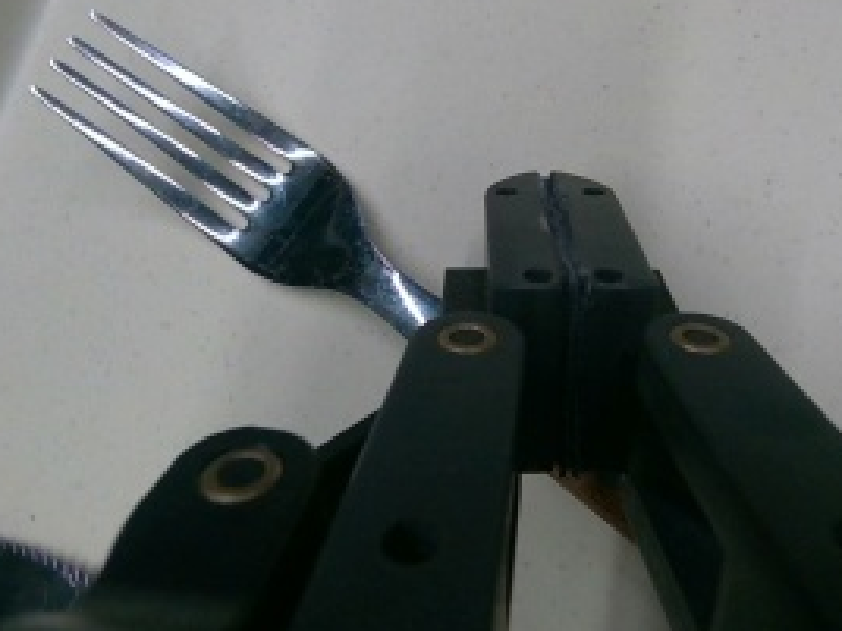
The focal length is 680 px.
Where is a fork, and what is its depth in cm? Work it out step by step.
Location: (293, 237)
Edges: (208, 233), (287, 131)
Size in pixels = √((287 - 208)² + (233 - 131)²) = 129 px
Physical size ≈ 2.3 cm
Distance = focal length · physical size / size in pixels = 680 · 2.3 / 129 = 12.1 cm
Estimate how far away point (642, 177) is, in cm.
10.8
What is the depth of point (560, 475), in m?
0.088
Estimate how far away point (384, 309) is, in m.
0.111
